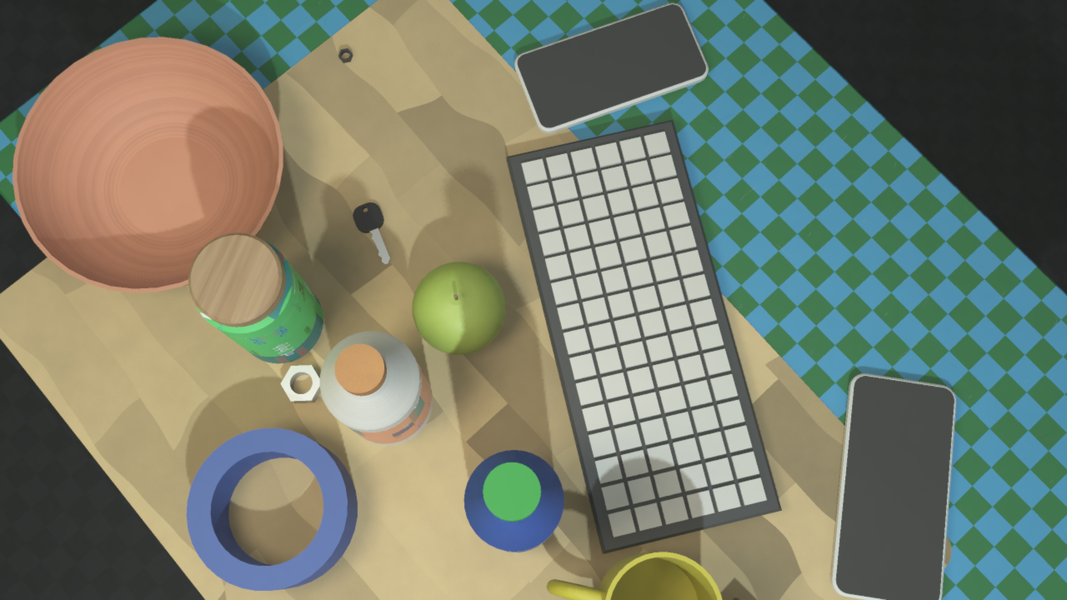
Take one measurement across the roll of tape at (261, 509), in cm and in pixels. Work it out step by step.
Physical size ≈ 11.3 cm
Edge pixels: (187, 509), (357, 509)
Apparent size = 357 − 187 = 170 px
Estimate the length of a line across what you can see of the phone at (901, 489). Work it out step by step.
Physical size ≈ 7.7 cm
Edge pixels: (840, 484), (948, 494)
Apparent size = √((948 − 840)² + (494 − 484)²) = 108 px
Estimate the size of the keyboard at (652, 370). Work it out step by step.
Physical size ≈ 30.0 cm
Edge pixels: (595, 136), (692, 531)
Apparent size = √((692 − 595)² + (531 − 136)²) = 407 px
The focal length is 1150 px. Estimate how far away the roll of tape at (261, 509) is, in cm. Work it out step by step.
Distance = focal length × physical size ÷ apparent size = 1150 × 11.3 ÷ 170 = 76.4 cm
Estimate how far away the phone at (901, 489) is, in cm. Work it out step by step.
Distance = focal length × physical size ÷ apparent size = 1150 × 7.7 ÷ 108 = 82.0 cm
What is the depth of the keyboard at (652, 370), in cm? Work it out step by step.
Distance = focal length × physical size ÷ apparent size = 1150 × 30.0 ÷ 407 = 84.8 cm
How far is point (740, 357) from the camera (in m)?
0.848
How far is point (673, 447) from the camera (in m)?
0.819
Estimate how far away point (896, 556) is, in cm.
80.9
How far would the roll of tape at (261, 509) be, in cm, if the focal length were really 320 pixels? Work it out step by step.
Distance = focal length × physical size ÷ apparent size = 320 × 11.3 ÷ 170 = 21.3 cm
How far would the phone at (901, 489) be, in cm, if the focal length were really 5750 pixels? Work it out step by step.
Distance = focal length × physical size ÷ apparent size = 5750 × 7.7 ÷ 108 = 410.0 cm
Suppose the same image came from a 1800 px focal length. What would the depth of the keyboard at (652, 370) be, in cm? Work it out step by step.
Distance = focal length × physical size ÷ apparent size = 1800 × 30.0 ÷ 407 = 132.7 cm
